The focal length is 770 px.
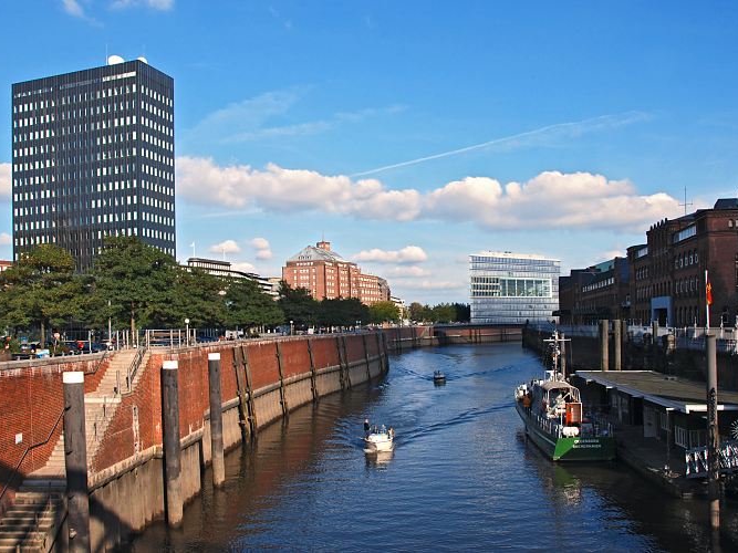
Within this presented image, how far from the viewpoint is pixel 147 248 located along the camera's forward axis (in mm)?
64522

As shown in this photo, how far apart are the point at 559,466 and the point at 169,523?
2532cm

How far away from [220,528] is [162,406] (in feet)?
21.0

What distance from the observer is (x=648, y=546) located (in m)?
32.7

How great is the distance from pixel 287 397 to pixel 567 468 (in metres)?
34.8

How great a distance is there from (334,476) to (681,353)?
3025cm

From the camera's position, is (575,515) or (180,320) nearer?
(575,515)

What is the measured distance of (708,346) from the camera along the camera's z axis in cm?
3360

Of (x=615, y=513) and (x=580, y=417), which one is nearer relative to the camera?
(x=615, y=513)

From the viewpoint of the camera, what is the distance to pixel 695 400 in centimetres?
4199

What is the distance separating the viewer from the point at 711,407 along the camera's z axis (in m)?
33.1

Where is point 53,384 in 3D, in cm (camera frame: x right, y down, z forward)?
(-1292, 442, 3179)

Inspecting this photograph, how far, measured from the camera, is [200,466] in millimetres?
45391

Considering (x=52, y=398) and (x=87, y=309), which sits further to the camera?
(x=87, y=309)

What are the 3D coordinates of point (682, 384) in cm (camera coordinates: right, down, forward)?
(2161, 745, 5321)

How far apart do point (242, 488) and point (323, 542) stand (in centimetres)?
1079

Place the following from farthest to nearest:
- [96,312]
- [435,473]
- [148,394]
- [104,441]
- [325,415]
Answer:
[325,415] → [96,312] → [435,473] → [148,394] → [104,441]

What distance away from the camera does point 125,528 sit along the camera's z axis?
32.3 metres

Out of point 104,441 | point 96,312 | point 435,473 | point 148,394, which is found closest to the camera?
point 104,441

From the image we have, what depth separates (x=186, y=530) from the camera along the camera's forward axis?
3510 cm

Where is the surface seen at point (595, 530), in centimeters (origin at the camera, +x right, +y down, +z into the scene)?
(1054, 1180, 3585)

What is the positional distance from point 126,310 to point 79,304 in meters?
7.09

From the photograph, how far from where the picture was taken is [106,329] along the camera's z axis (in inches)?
2758
